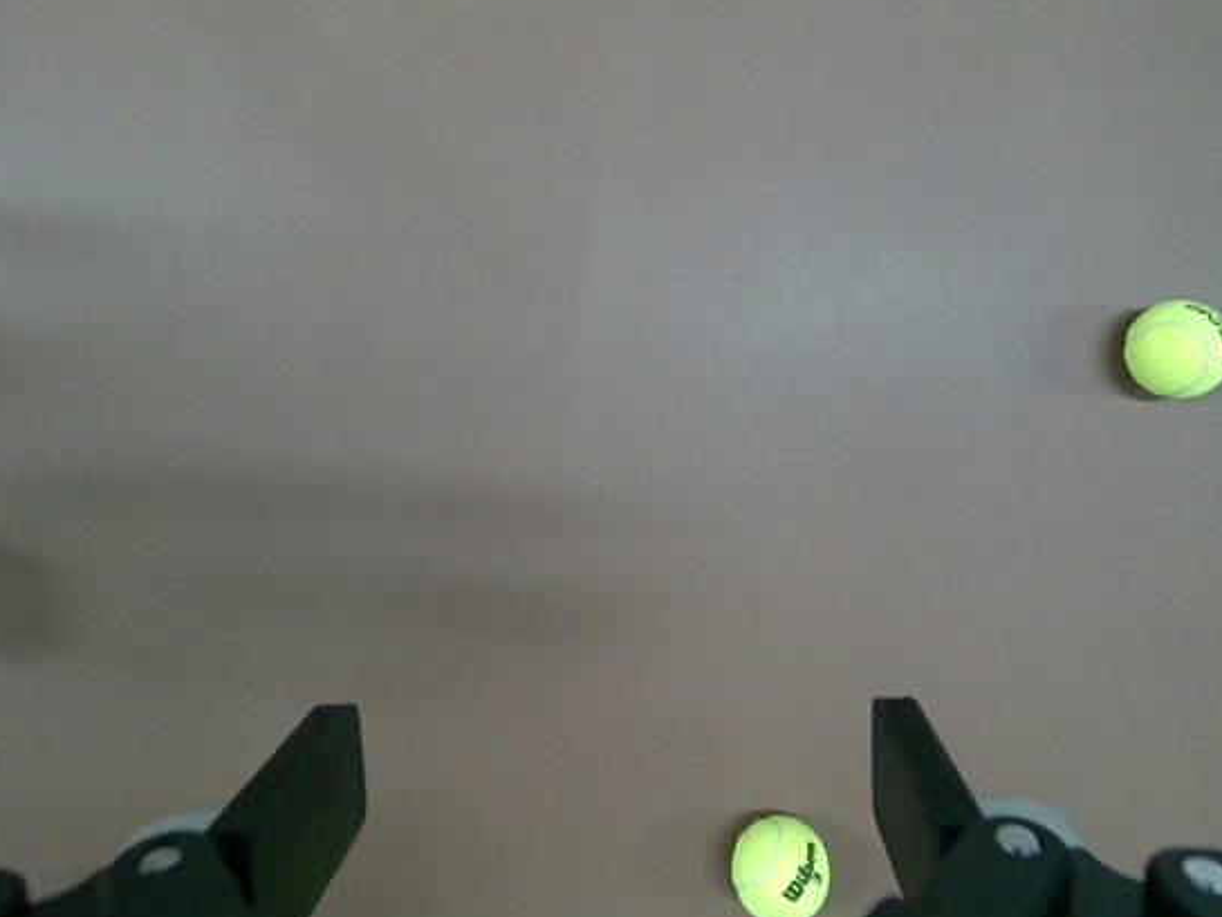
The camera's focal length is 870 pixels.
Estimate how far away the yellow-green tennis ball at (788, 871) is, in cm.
58.9
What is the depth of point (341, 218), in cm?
62.0
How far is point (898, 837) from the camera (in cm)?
13.5
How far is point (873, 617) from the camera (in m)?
0.63
